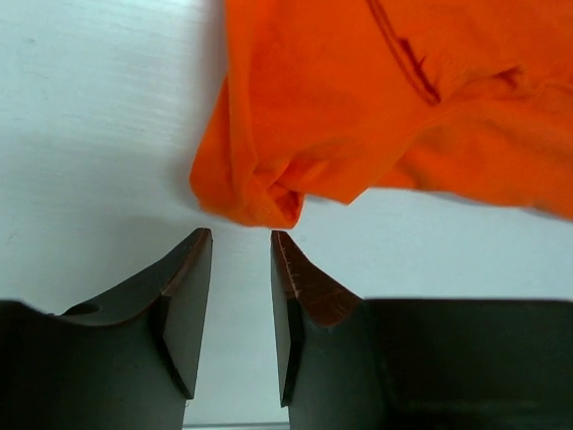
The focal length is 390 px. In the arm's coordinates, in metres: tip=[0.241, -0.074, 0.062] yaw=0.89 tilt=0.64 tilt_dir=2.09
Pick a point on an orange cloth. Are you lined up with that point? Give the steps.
Orange cloth: at (419, 70)
Going straight down, the gripper lands at: (223, 211)
Offset right in the picture: about 0.108 m
Offset up in the picture: about 0.063 m
Picture right, in the arm's axes = (cos(yaw), sin(yaw)) = (cos(0.89), sin(0.89)) = (0.629, 0.777)
Picture up, in the arm's axes = (-sin(yaw), cos(yaw)) = (-0.777, 0.629)
Move = offset right * picture right + offset up * picture up = 0.108 * (0.629, 0.777) + 0.063 * (-0.777, 0.629) = (0.019, 0.124) m
Goal = tip + move = (0.241, -0.074) + (0.019, 0.124) = (0.260, 0.050) m
Length of the move = sqrt(0.019^2 + 0.124^2) = 0.125 m
Lined up (within 0.02 m)? 0.125 >= 0.02, so no
